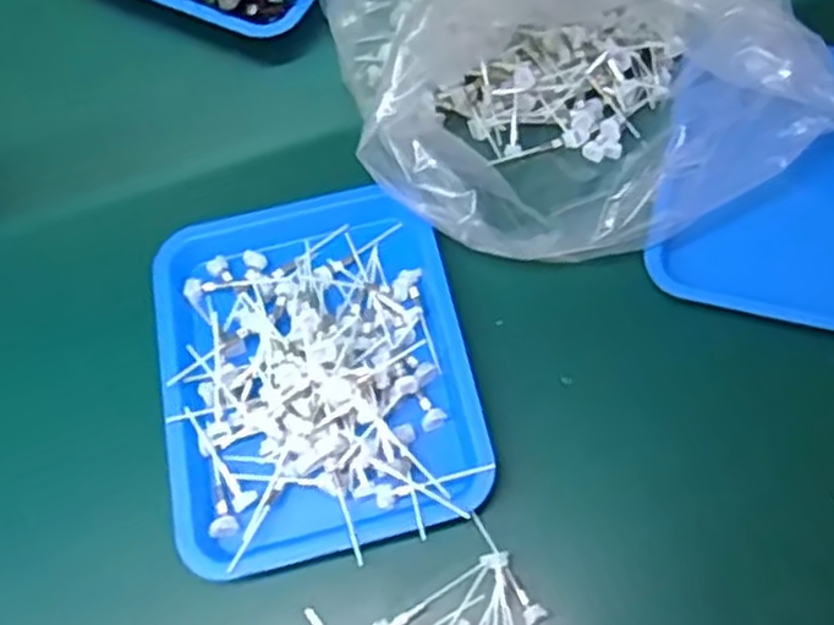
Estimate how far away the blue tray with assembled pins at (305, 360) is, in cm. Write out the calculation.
Edges: (280, 205), (357, 555)
Actual size: about 27.2 cm
Size in the image = sqrt((357 - 280)^2 + (555 - 205)^2) = 358 px
Focal length: about 860 px
Depth = focal length * actual size / size in the image = 860 * 27.2 / 358 = 65.3 cm
